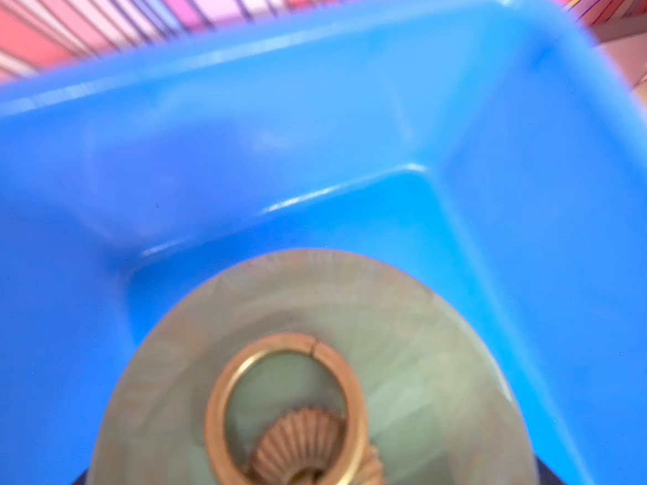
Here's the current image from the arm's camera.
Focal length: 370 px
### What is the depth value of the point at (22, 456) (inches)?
5.2 inches

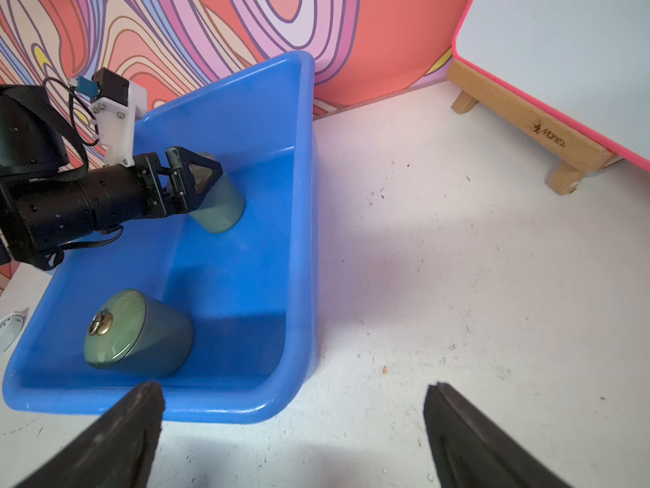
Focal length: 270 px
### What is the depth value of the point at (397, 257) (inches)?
12.5 inches

